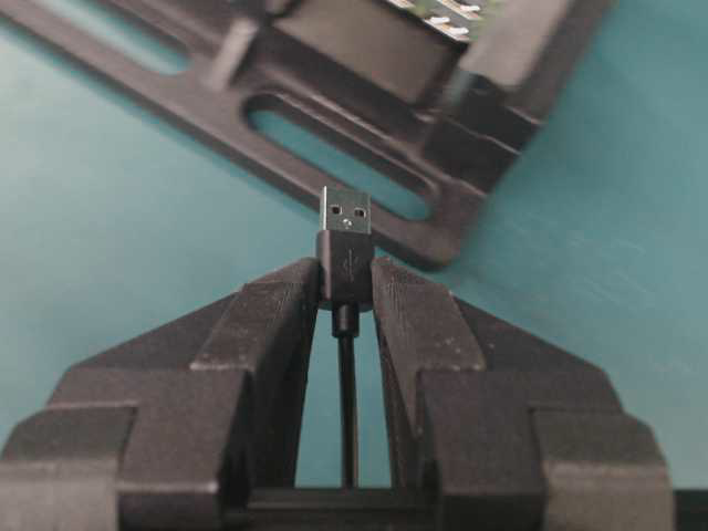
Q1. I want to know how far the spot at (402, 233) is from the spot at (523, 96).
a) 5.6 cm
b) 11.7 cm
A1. a

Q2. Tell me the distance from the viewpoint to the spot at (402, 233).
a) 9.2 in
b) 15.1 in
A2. a

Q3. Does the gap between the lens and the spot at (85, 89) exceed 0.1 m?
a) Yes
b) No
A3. a

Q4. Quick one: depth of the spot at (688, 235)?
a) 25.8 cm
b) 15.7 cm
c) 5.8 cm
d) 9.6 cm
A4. a

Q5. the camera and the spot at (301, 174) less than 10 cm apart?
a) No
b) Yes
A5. a

